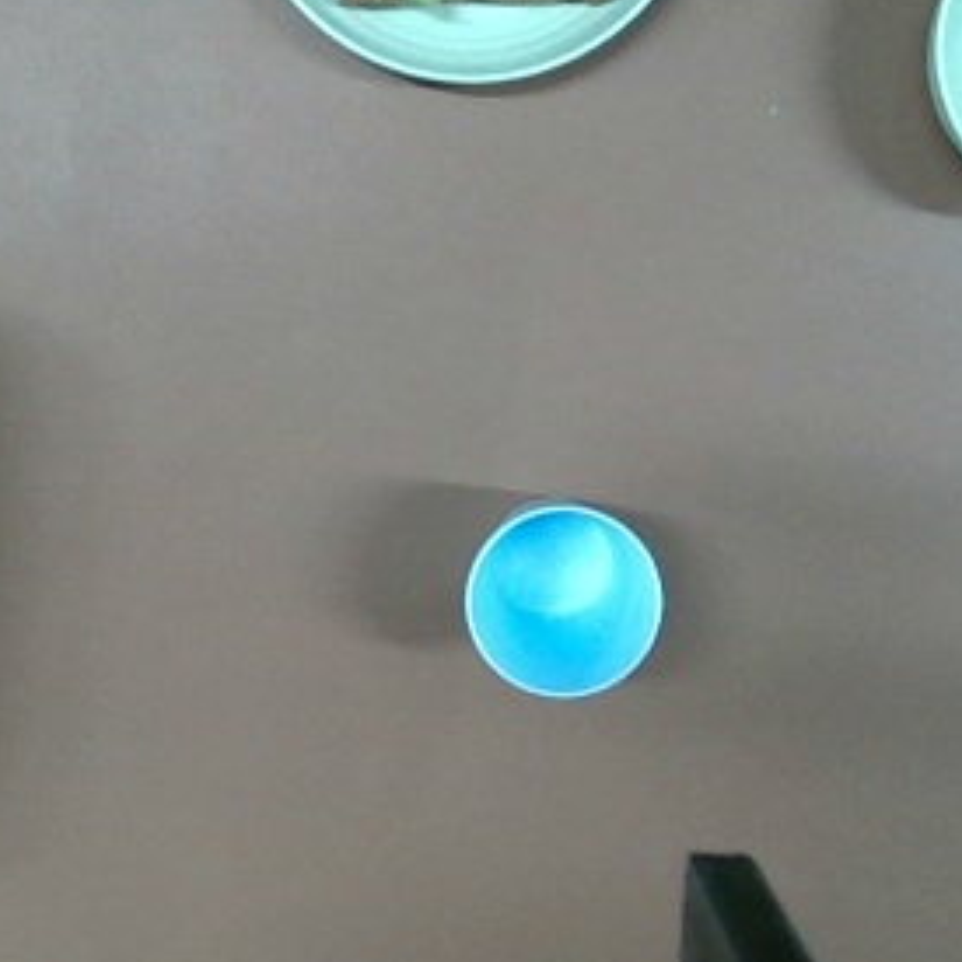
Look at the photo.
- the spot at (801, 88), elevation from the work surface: 0 millimetres
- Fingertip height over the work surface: 454 millimetres
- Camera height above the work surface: 609 millimetres
